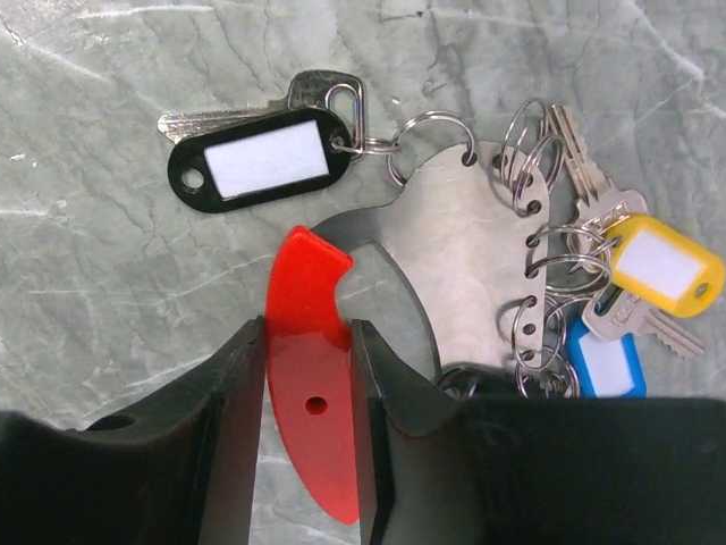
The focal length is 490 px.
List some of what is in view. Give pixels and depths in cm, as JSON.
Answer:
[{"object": "blue tag", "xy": [605, 366], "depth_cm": 16.8}, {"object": "black tag", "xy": [259, 160], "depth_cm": 12.7}, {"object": "red handle", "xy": [310, 341], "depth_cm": 14.9}, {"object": "curved grey metal plate", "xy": [457, 250], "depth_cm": 14.8}, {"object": "yellow tag", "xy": [661, 263], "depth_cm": 15.5}]

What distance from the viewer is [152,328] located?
146mm

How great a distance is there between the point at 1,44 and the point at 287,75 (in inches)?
2.69

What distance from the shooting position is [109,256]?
5.30 inches

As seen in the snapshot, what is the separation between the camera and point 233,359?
0.107 metres

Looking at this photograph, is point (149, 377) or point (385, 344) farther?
point (149, 377)

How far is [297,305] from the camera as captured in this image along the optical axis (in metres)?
0.144

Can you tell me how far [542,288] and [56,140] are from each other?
14.5cm

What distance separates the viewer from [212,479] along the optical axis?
0.071 metres

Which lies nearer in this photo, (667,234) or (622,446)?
(622,446)

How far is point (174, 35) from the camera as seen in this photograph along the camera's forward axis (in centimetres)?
11.5

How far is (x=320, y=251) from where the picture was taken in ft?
0.451

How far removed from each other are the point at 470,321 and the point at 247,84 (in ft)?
0.317

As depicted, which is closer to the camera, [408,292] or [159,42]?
[159,42]

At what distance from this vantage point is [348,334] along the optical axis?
0.149 meters

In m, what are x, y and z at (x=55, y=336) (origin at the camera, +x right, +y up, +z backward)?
(-0.094, -0.019, -0.143)

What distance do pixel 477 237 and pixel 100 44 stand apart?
0.366ft

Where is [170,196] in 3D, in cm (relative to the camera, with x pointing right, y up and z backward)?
(-5.2, 2.1, -13.0)
